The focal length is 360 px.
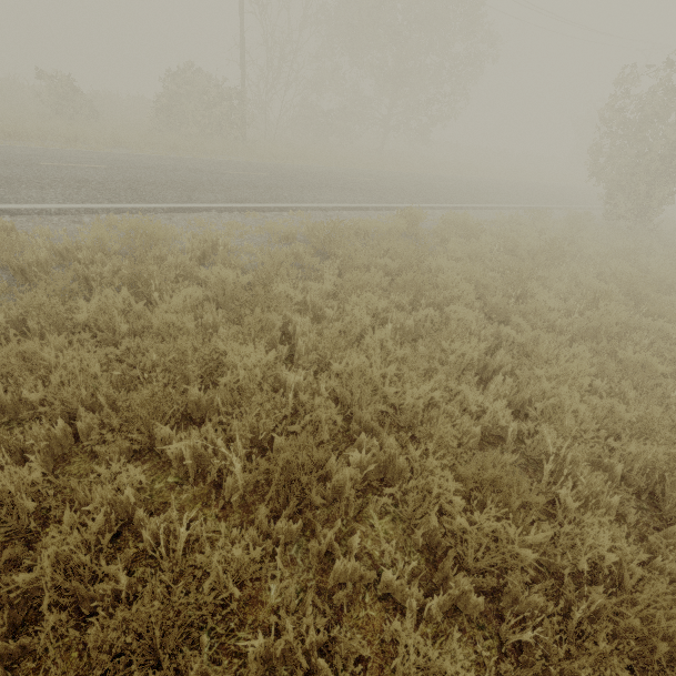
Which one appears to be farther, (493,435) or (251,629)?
(493,435)

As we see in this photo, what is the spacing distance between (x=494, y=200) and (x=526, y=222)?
15.3ft

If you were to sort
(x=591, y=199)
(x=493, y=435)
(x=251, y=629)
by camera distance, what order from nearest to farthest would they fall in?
(x=251, y=629) < (x=493, y=435) < (x=591, y=199)

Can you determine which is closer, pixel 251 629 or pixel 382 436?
pixel 251 629

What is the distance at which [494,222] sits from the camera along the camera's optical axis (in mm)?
11932

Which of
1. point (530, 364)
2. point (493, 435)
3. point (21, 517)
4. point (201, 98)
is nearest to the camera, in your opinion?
point (21, 517)

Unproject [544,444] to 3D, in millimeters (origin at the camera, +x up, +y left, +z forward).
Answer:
(-1073, -2082, 3584)

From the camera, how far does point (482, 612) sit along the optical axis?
2.45 m

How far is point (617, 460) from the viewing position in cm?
341

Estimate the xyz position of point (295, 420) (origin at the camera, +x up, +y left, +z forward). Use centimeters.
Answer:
(-85, 44, 368)

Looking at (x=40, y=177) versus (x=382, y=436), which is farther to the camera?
(x=40, y=177)

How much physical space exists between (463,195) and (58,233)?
47.5 ft

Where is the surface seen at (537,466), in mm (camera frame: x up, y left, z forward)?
(-1307, -2031, 3613)

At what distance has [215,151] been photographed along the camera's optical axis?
16.9m

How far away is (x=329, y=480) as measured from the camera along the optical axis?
2981mm

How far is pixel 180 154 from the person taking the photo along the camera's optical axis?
567 inches

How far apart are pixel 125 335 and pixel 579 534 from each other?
16.0 feet

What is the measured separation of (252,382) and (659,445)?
3.99 metres

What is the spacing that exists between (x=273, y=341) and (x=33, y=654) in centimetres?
318

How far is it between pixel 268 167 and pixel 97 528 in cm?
1462

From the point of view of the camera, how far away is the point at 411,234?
9.52m

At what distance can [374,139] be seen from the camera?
107 ft

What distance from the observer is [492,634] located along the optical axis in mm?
2344
